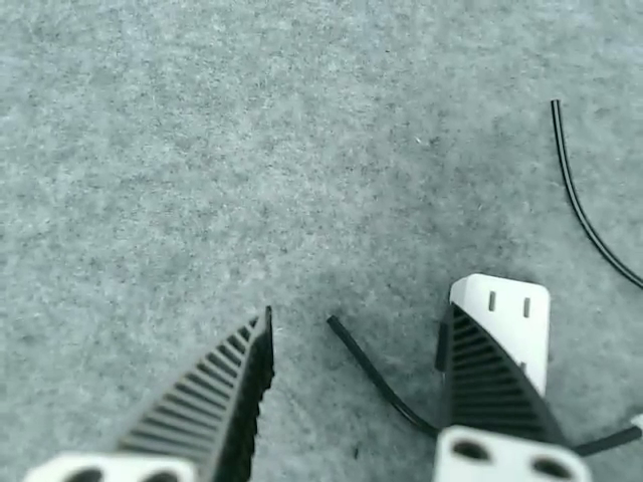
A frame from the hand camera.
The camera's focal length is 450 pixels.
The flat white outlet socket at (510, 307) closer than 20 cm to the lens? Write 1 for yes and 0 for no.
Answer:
1
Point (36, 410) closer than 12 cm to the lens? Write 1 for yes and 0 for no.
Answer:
0
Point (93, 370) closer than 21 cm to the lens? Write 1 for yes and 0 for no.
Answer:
1
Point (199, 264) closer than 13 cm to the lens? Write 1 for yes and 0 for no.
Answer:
0
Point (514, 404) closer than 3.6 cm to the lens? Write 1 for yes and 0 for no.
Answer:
0
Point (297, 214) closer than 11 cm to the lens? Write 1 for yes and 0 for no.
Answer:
0
